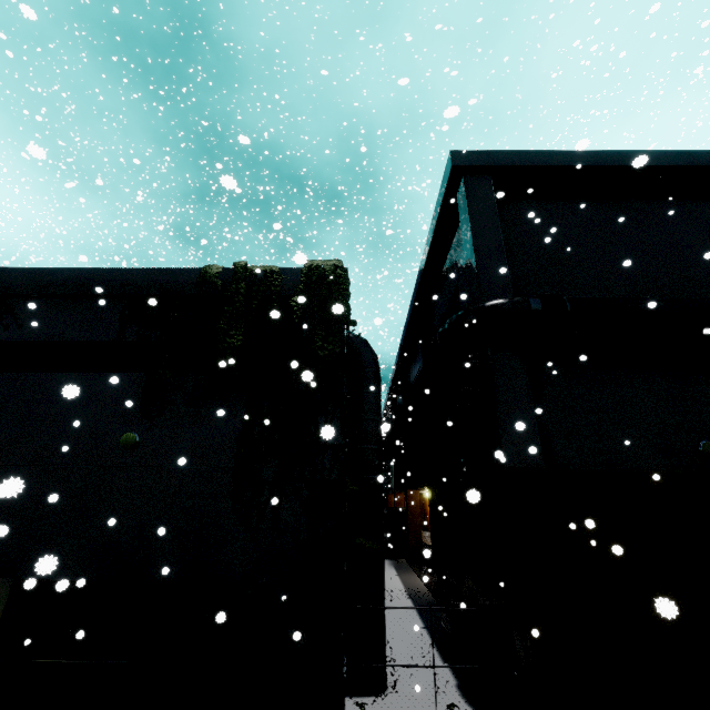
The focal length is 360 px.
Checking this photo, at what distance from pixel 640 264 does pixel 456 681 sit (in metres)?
13.4

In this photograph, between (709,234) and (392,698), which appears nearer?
(392,698)

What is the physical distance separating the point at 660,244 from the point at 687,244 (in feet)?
2.93

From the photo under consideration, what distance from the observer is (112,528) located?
8578 mm

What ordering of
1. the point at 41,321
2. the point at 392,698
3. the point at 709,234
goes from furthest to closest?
the point at 709,234 → the point at 41,321 → the point at 392,698

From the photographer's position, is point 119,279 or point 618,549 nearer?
point 618,549

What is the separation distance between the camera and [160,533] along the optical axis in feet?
24.8

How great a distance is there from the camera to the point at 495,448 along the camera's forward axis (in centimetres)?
953

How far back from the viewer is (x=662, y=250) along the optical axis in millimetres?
11914

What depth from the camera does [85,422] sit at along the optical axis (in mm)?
9570

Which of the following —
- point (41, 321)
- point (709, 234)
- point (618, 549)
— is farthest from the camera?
point (709, 234)

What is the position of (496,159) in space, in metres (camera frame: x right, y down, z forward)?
(4.94, -6.84, 12.41)

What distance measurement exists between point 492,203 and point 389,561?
25.9 meters

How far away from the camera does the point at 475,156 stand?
40.9 feet

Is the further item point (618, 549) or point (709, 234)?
point (709, 234)

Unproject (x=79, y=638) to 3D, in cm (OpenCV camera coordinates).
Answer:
(-553, 568, 712)

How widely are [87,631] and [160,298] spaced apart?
27.7ft

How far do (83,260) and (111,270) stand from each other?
154 inches

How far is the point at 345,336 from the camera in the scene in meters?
10.7

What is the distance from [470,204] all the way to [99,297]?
489 inches

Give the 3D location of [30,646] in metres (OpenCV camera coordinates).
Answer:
(-7.15, 6.42, 7.82)

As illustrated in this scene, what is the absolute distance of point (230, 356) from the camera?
9.78 m

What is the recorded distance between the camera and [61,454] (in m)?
9.25
